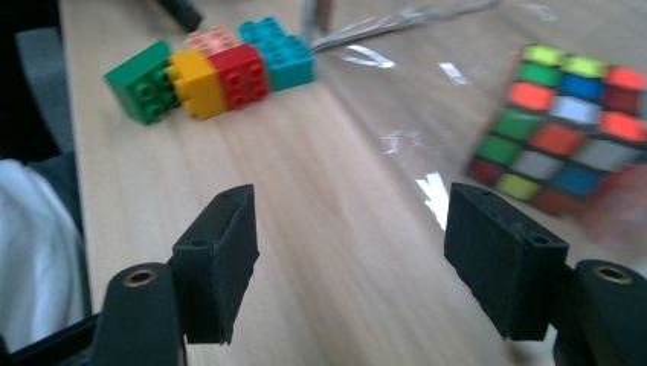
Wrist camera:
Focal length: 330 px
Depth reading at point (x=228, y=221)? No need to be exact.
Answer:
78 millimeters
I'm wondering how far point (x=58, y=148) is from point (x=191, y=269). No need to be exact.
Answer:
499 millimeters
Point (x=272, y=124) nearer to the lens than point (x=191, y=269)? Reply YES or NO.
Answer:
NO
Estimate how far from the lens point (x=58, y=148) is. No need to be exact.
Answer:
440 millimeters
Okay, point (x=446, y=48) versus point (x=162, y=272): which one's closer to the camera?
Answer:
point (x=162, y=272)
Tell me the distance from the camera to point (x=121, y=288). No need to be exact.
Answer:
62 millimeters
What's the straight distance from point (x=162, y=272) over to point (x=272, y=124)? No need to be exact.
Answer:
161 millimeters
